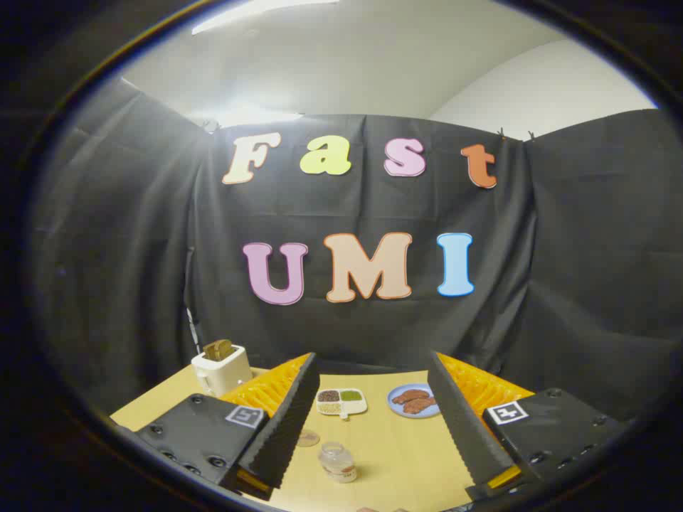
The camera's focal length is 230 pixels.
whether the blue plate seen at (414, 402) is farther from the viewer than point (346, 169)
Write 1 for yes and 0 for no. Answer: 0
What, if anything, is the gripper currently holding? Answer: The gripper is not holding anything; its jaws are open and empty.
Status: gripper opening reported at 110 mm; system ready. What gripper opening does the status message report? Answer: The status message reports a gripper opening of 110 mm.
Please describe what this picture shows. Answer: The picture shows two black and orange gripper jaws over a light wooden table holding a white toaster with bread, a divided dish, a small clear container and a blue plate of brown food, with colourful letters reading "Fast UMI" on a black curtain behind.
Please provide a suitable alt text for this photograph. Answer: Wide-angle view of an open gripper above a wooden table with food and kitchen items, before a black curtain bearing colourful letters.
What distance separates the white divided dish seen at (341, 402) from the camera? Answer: The picture puts the white divided dish seen at (341, 402) at a depth of 0.607 metres.
